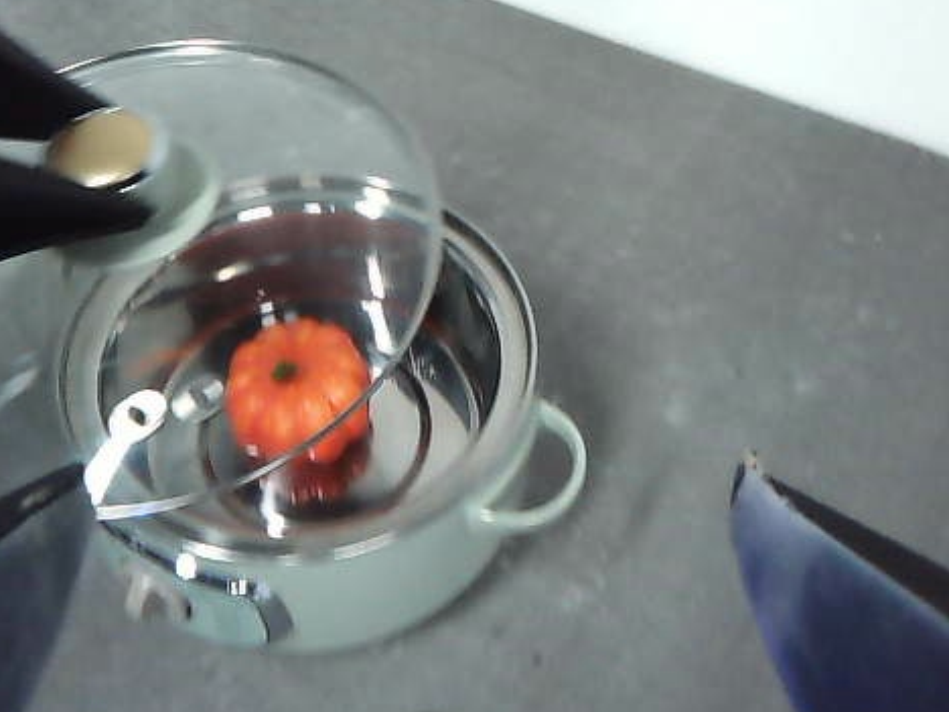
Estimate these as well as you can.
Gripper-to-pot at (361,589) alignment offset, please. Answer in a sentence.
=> Depth aside, aligning with the pot at (361,589) needs a move of 2.4 cm to the left and 19.8 cm down.
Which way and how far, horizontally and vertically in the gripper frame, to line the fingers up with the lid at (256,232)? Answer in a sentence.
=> Move the gripper 9.0 cm to the left and 7.5 cm down.
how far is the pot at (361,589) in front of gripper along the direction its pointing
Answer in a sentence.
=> Along the tool axis, the pot at (361,589) sits beyond the tool tip by 23.0 cm.
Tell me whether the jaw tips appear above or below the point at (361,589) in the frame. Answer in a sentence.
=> The jaw tips appear above the point at (361,589) in the frame.
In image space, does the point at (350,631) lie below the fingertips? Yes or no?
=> Yes.
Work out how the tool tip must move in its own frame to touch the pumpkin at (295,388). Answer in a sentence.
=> Go 6.2 cm to the left, 13.7 cm down and 31.3 cm forward.
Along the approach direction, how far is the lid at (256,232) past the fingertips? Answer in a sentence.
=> Counting only the direction the gripper points, the lid at (256,232) is ahead of the jaw tips by 39.0 cm.
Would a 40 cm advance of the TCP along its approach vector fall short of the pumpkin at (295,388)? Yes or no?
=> No
